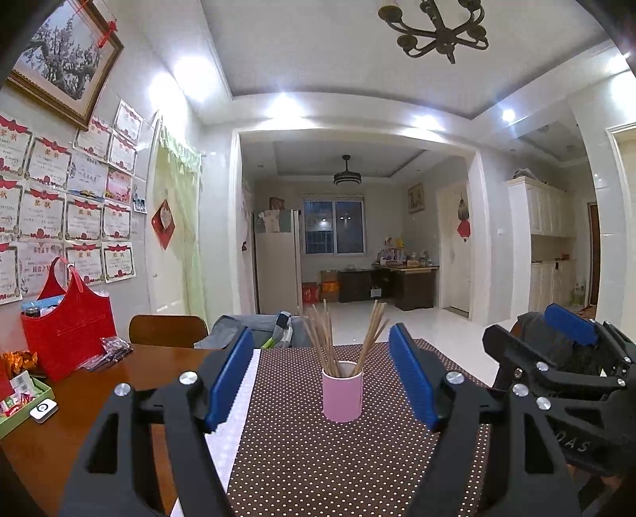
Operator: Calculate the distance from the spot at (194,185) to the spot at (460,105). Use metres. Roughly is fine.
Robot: 3.1
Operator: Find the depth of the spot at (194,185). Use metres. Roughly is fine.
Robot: 2.4
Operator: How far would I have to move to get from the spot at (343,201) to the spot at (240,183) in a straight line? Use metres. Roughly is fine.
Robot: 2.7
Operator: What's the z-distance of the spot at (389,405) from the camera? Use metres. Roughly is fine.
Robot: 0.5
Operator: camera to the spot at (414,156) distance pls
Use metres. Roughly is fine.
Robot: 3.7
